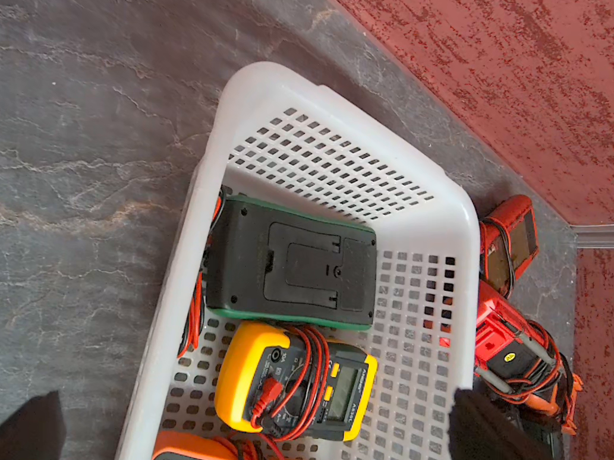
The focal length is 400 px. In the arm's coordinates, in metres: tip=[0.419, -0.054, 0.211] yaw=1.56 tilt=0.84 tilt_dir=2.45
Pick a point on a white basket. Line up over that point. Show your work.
White basket: pixel (175, 325)
Going straight down, the gripper lands at: (74, 313)
Error right in the image ~ 0.020 m
Error up in the image ~ 0.005 m (measured parallel to the ground, though from here the point appears below the landing spot)
Image right, in the arm's axes = (cos(yaw), sin(yaw)) = (cos(1.56), sin(1.56)) = (0.011, 1.000)
Image up, in the arm's axes = (-sin(yaw), cos(yaw)) = (-1.000, 0.011)
Move = error right * image right + error up * image up = 0.020 * (0.011, 1.000) + 0.005 * (-1.000, 0.011) = (-0.005, 0.020) m
Target = tip + move = (0.419, -0.054) + (-0.005, 0.020) = (0.414, -0.034) m
Length of the move = sqrt((-0.005)**2 + 0.020**2) = 0.021 m
Lined up to begin with (within 0.02 m)? 0.021 >= 0.02, so no
